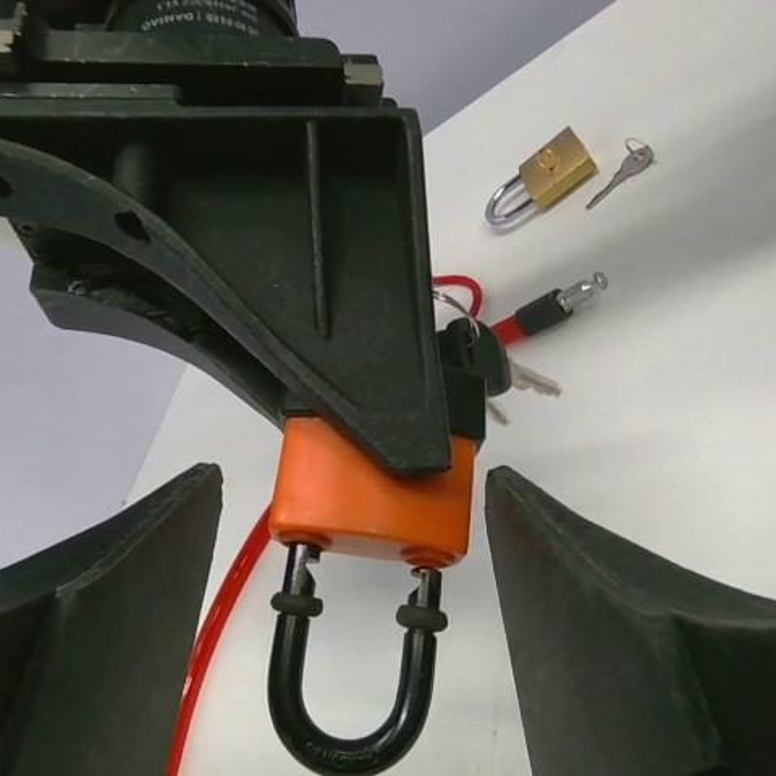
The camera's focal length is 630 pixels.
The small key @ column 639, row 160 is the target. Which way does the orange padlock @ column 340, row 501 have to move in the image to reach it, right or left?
right
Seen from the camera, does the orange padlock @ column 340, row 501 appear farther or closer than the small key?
closer
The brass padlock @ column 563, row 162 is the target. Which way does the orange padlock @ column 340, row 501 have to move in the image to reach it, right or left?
right
